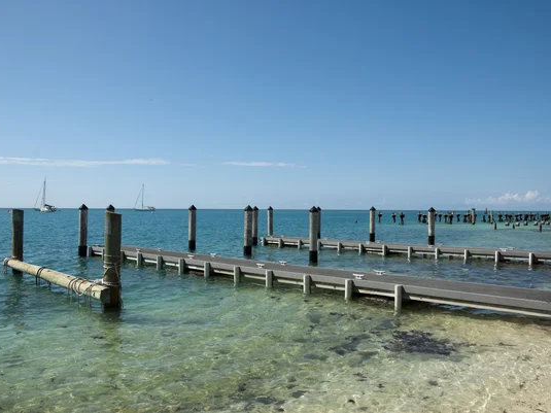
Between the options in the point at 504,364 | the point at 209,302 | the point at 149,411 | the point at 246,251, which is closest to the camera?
the point at 149,411

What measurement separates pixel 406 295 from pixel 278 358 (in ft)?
19.5

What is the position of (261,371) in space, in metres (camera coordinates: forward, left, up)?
(8.03, 0.28, -3.26)

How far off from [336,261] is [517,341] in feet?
54.1

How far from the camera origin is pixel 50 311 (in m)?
13.2

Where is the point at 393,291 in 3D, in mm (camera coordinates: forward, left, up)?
(13238, -3886, -2810)

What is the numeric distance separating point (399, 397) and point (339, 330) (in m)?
3.93

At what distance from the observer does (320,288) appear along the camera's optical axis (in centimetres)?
1606

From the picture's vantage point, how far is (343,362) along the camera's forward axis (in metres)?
8.40

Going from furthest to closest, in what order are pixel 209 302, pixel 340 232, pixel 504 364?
1. pixel 340 232
2. pixel 209 302
3. pixel 504 364

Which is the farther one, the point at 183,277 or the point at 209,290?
the point at 183,277

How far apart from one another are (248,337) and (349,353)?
2.65 meters

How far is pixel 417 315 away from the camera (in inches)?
479

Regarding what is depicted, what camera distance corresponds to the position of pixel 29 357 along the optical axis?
29.4 ft

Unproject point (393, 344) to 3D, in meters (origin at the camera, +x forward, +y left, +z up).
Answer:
(9.48, -2.78, -3.24)

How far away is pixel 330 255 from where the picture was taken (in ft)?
93.8

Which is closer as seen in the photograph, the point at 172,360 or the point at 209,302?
the point at 172,360

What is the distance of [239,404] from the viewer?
262 inches

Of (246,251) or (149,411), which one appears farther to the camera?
(246,251)

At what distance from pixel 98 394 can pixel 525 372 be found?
25.9ft

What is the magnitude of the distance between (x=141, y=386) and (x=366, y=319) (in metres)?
6.63

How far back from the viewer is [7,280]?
1864 centimetres

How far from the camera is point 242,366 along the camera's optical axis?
8294 millimetres
